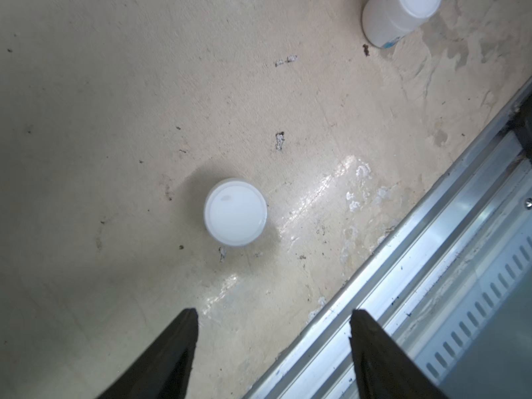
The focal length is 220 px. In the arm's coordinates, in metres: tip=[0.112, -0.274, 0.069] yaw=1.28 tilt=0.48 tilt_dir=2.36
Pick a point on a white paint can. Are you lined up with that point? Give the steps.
White paint can: at (234, 204)
Where the gripper would land: (256, 269)
Offset right in the picture ≈ -0.016 m
Offset up in the picture ≈ 0.044 m
Picture right, in the arm's axes = (cos(yaw), sin(yaw)) = (cos(1.28), sin(1.28)) = (0.287, 0.958)
Picture up, in the arm's axes = (-sin(yaw), cos(yaw)) = (-0.958, 0.287)
Move = offset right × picture right + offset up × picture up = -0.016 × (0.287, 0.958) + 0.044 × (-0.958, 0.287) = (-0.047, -0.003) m
Goal = tip + move = (0.112, -0.274) + (-0.047, -0.003) = (0.065, -0.277) m
Distance to move = √((-0.047)² + (-0.003)²) = 0.047 m
Lined up (within 0.02 m)? 0.047 ≥ 0.02, so no
